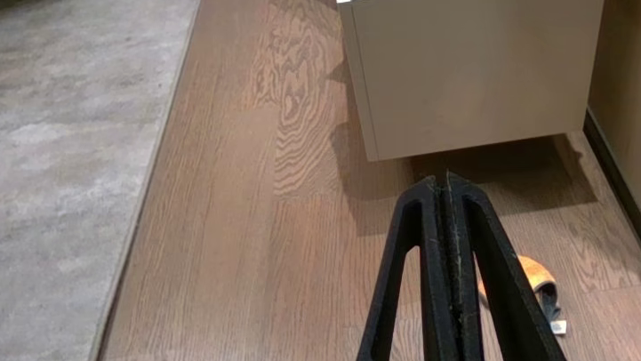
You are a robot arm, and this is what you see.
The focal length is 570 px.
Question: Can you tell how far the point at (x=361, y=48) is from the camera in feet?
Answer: I'd estimate 2.8 feet.

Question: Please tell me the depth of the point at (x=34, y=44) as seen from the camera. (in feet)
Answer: It's roughly 5.9 feet from the lens.

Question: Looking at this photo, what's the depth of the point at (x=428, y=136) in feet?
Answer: The depth is 3.1 feet.

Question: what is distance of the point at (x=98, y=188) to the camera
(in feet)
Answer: Its depth is about 4.1 feet.

